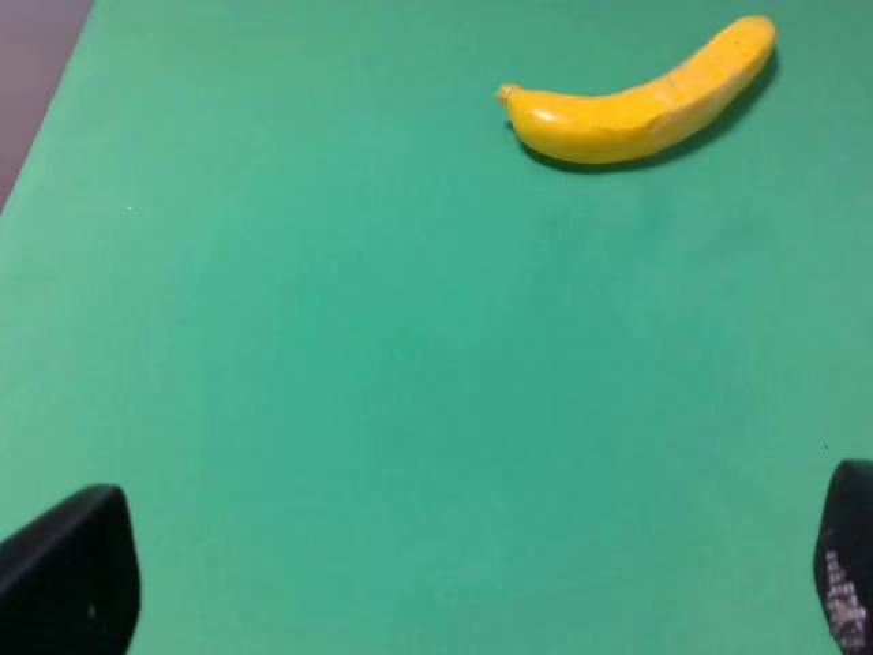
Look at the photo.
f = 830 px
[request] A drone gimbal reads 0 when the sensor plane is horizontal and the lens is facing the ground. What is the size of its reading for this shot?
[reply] 32°.
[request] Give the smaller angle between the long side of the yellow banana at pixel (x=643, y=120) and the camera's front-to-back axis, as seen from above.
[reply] 68°.
